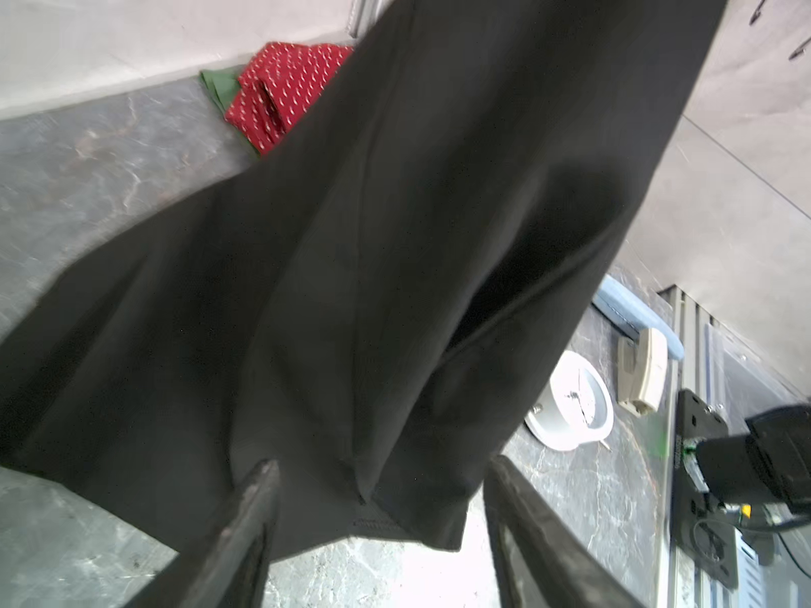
### Which direction, right or left from the camera's perspective, does the clock seen at (576, 400) travel if someone pushes it directly toward the hem seen at (371, 521)?
left

### Suppose the hem seen at (371, 521) is to be moved into the clock seen at (576, 400)'s column of the photo. Is the needed shift toward the left?
no

